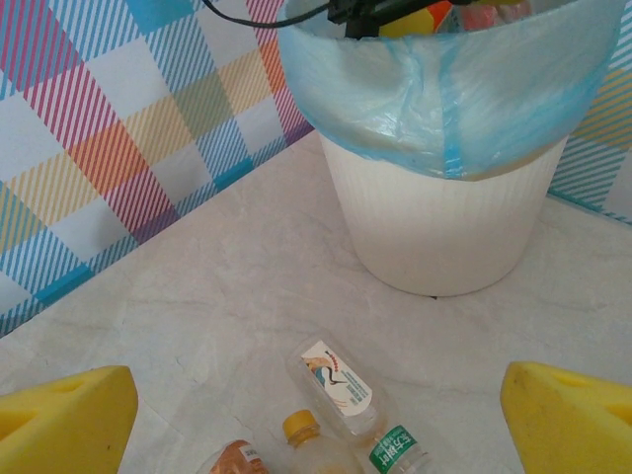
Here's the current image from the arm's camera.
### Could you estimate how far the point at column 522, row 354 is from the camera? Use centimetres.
39 centimetres

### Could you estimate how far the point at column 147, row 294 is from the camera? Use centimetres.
55 centimetres

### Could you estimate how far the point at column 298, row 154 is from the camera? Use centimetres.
70 centimetres

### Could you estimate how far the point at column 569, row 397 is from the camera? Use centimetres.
7 centimetres

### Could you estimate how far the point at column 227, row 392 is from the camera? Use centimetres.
42 centimetres

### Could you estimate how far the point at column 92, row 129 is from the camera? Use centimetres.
56 centimetres

